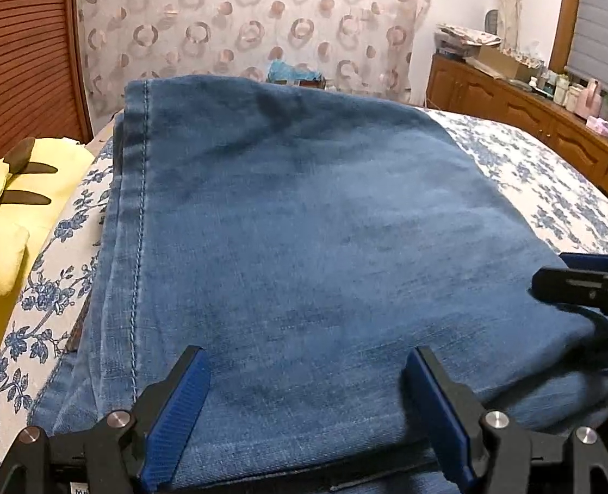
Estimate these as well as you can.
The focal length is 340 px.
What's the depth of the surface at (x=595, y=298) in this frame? 0.4 ft
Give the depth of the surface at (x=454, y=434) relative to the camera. 0.2 ft
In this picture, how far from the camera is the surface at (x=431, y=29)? 6.0 ft
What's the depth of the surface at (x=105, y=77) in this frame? 5.3 ft
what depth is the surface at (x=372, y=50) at 6.2 ft
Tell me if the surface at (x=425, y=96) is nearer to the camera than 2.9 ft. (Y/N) N
